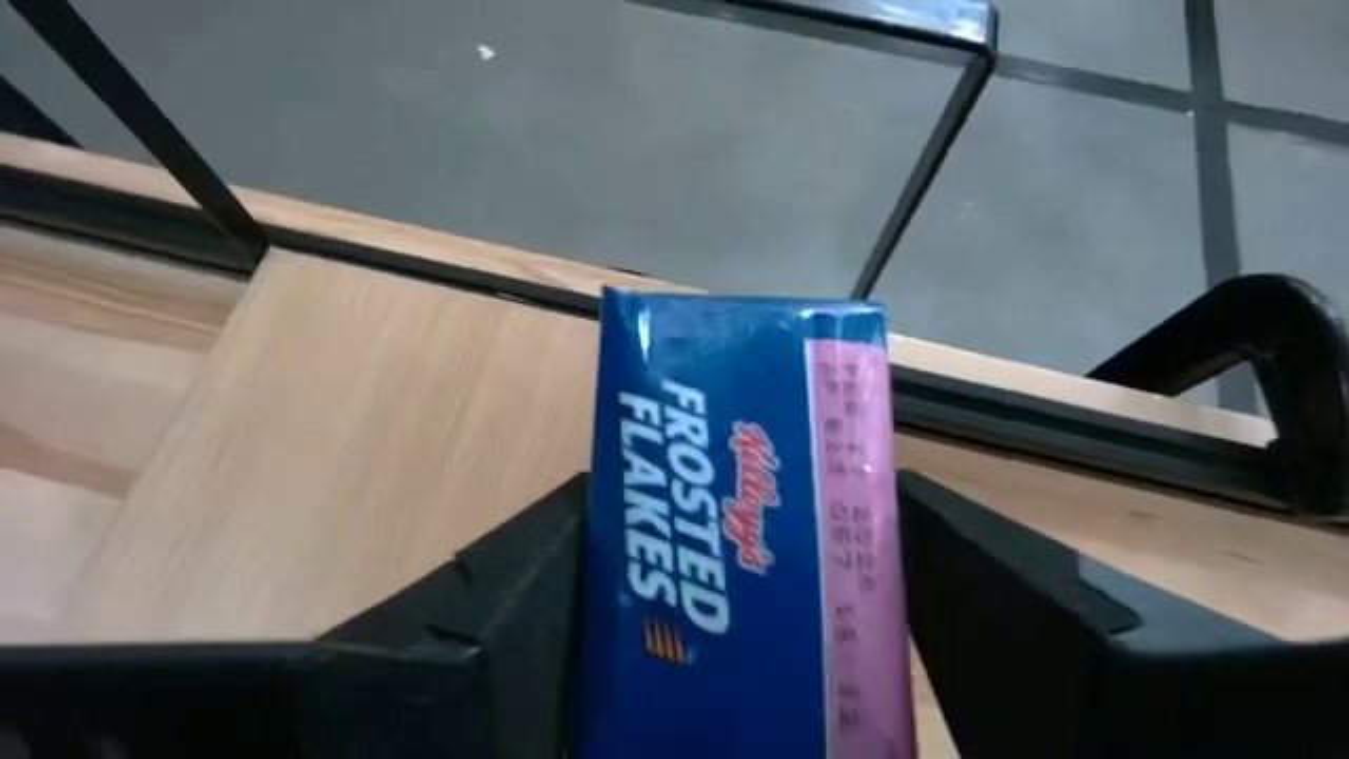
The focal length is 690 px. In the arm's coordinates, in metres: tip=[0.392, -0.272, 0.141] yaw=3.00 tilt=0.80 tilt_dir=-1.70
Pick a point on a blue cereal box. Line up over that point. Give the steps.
Blue cereal box: at (751, 551)
Spot straight below the gripper: (753, 499)
Gap right in the image: about -0.002 m
Gap up in the image: about -0.013 m
Image right, in the arm's axes = (cos(yaw), sin(yaw)) = (cos(3.00), sin(3.00)) = (-0.990, 0.141)
Image up, in the arm's axes = (-sin(yaw), cos(yaw)) = (-0.141, -0.990)
Move = gap right * image right + gap up * image up = -0.002 * (-0.990, 0.141) + (-0.013) * (-0.141, -0.990) = (0.004, 0.013) m
New position = tip + move = (0.392, -0.272) + (0.004, 0.013) = (0.396, -0.259) m
Length of the move = sqrt(0.004^2 + 0.013^2) = 0.014 m
Lined up already (within 0.02 m)? 0.014 < 0.02, so yes
